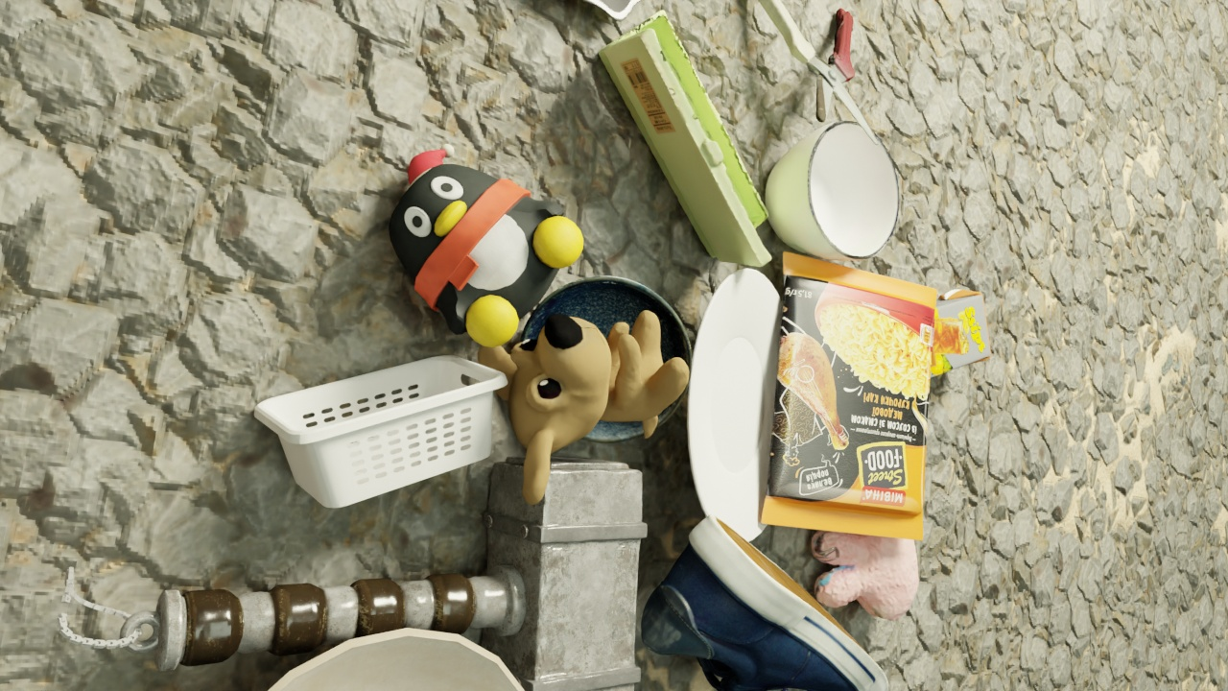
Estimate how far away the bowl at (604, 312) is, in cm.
60.4
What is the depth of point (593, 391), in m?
0.483
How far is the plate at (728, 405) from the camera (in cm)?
67.7
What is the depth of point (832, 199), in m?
0.712
